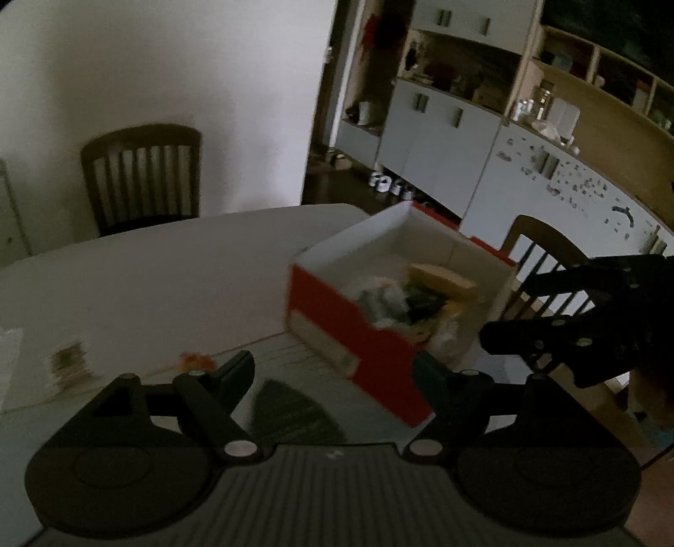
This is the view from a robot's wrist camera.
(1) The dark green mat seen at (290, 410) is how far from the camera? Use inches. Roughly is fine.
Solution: Roughly 12 in.
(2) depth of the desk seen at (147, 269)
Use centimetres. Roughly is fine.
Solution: Roughly 42 cm.
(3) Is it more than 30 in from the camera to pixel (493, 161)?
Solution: Yep.
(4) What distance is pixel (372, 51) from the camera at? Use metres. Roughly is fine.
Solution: Roughly 2.37 m.
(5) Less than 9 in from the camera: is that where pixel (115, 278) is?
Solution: Nope.
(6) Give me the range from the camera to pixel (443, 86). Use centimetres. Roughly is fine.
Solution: Roughly 207 cm.
